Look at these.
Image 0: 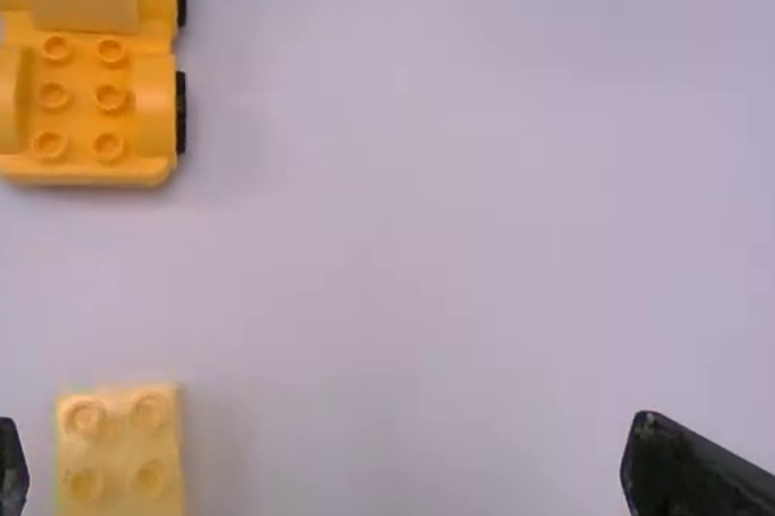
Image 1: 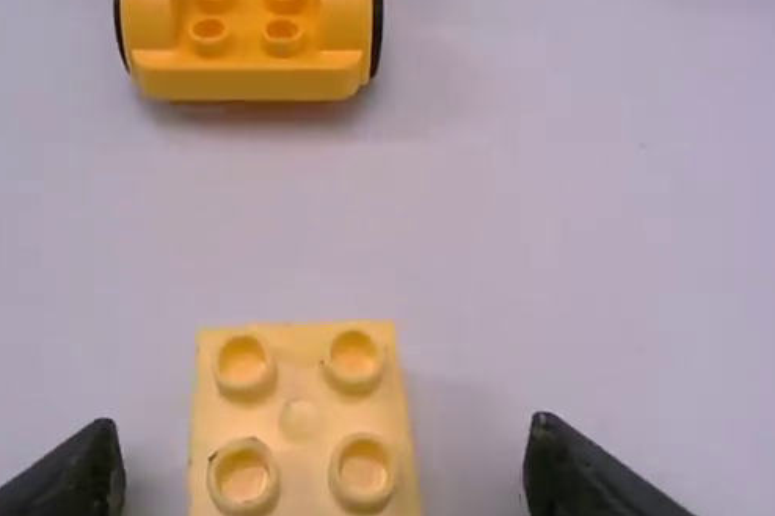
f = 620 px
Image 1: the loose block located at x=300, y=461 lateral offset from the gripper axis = Left 0.4cm.
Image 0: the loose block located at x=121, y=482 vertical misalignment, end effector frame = Down 5.6cm.
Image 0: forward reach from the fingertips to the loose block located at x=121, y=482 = 4.2cm.
